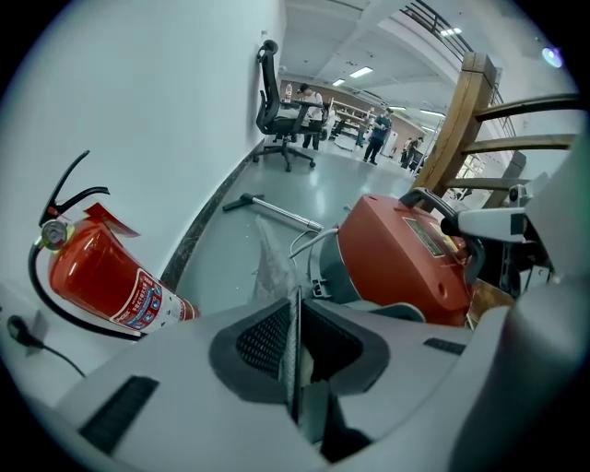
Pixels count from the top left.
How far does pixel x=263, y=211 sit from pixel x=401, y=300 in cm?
They're about 74.9 centimetres apart.
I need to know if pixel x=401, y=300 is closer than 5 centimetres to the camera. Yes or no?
No.
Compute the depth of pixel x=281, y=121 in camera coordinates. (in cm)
Around 98.6 centimetres.
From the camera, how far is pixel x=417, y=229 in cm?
The camera is 13.7 centimetres from pixel x=417, y=229.
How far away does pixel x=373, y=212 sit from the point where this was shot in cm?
About 13.2 centimetres from the camera.
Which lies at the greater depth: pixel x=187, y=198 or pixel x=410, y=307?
Pixel x=187, y=198 is farther.
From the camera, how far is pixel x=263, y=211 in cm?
The depth is 76.9 centimetres.
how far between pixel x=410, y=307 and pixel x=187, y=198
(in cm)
The distance is about 66.6 centimetres.
